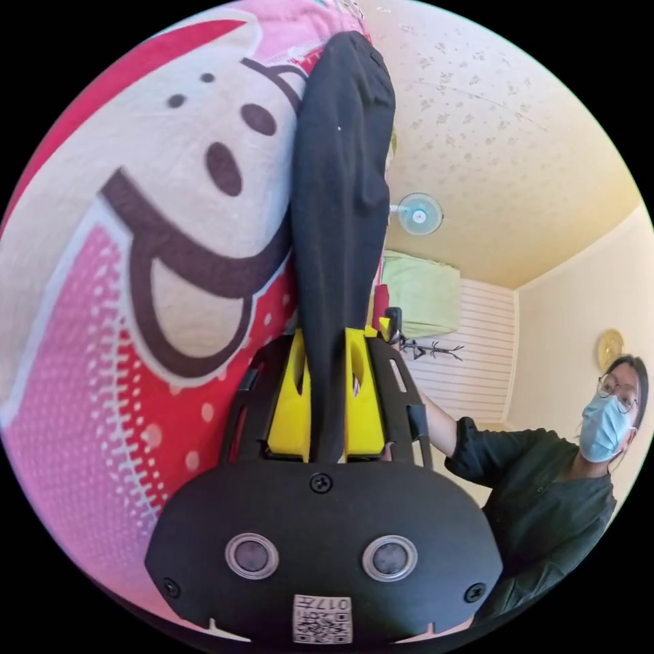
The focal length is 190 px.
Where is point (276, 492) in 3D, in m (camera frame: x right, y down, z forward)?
(-0.015, 0.046, 0.042)

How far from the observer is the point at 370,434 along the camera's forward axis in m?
0.065

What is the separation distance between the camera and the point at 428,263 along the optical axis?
210.2 centimetres

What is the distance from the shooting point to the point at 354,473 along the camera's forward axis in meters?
0.048

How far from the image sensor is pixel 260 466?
0.160ft

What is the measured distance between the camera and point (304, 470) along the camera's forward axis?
1.91 inches

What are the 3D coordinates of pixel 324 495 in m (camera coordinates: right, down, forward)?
(-0.002, 0.046, 0.043)

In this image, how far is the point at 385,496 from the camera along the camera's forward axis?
42 mm

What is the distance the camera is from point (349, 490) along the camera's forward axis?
0.044 metres

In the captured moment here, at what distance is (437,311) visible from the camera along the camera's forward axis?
211.1 centimetres

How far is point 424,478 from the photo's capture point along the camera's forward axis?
4.5cm

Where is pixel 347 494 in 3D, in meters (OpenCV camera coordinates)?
(0.005, 0.046, 0.043)
